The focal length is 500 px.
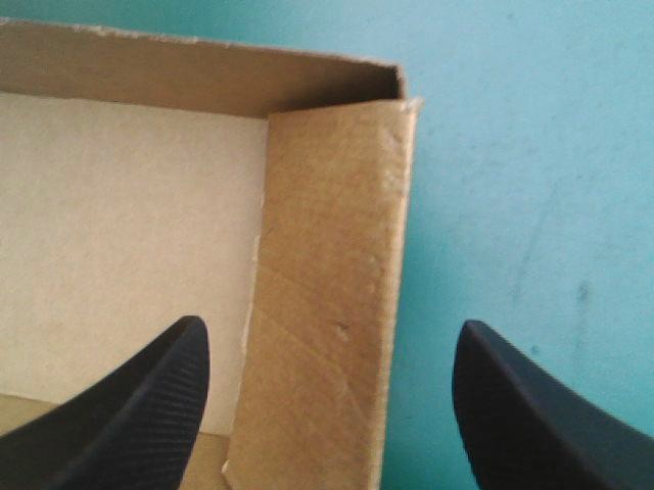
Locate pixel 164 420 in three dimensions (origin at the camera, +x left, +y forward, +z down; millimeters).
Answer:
(30, 94, 37)

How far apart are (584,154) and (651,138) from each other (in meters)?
0.031

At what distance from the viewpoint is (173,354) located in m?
0.098

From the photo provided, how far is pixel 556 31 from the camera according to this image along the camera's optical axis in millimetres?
247

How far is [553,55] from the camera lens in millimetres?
248

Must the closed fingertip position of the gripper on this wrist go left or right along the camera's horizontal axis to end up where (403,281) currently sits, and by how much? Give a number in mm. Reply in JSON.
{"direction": "right", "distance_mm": 39}

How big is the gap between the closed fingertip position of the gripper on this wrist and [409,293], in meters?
0.145

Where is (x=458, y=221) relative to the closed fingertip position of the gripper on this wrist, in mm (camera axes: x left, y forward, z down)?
(-66, 134, -32)

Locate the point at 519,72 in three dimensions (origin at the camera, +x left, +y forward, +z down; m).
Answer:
(-0.095, 0.250, -0.073)

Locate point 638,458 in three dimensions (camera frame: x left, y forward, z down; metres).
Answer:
(-0.042, 0.068, 0.032)

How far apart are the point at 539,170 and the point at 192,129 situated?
0.170 meters

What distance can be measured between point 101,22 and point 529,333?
0.913ft

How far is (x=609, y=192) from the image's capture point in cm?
24.7

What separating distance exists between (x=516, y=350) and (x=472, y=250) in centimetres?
15.7

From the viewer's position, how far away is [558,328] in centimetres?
25.2

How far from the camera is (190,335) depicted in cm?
10.6

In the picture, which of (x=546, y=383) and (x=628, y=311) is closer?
(x=546, y=383)

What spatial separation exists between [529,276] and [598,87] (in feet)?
0.319

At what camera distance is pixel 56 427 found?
74mm

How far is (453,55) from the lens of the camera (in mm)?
254

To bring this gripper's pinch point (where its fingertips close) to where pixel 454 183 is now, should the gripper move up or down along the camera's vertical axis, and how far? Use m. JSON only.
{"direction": "up", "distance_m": 0.051}

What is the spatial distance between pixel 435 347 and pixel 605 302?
85 millimetres

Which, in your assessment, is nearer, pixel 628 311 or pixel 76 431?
pixel 76 431

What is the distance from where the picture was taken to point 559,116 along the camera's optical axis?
0.248 m

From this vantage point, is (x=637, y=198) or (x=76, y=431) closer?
(x=76, y=431)
